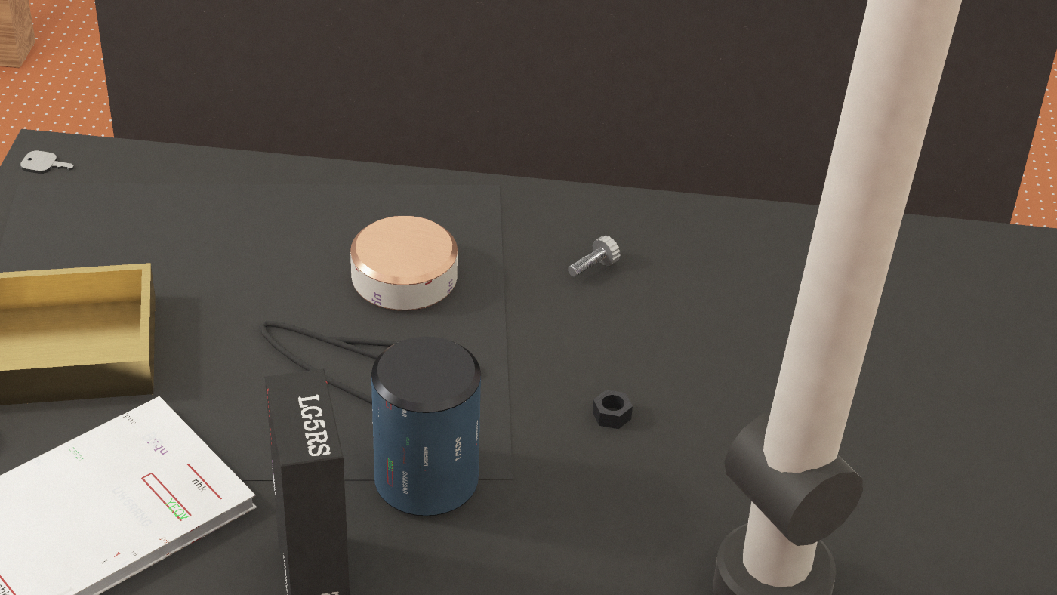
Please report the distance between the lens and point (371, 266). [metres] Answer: About 1.42 m
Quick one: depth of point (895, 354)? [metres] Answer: About 1.41 m
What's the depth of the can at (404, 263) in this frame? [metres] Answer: About 1.42 m
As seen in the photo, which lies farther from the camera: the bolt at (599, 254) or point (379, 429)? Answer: The bolt at (599, 254)
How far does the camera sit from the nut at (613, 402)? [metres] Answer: About 1.35 m
